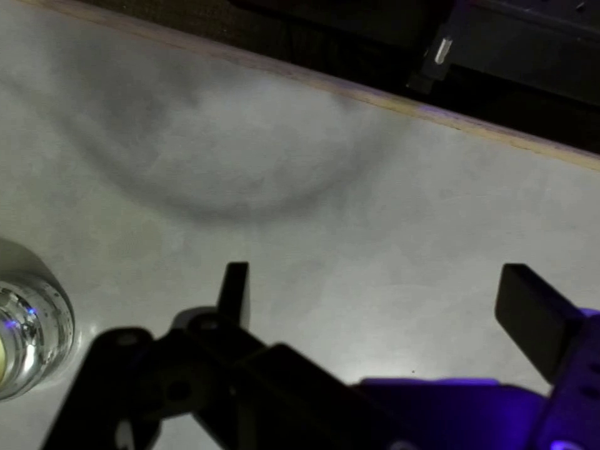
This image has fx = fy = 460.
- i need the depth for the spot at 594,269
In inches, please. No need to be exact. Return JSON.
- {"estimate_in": 12}
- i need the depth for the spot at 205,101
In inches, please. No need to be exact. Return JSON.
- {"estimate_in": 12}
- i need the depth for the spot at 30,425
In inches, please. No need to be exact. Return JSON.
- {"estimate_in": 13}
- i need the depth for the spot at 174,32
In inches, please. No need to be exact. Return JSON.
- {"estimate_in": 12}
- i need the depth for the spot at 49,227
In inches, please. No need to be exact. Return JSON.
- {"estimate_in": 12}
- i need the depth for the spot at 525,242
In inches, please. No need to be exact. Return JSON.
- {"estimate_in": 12}
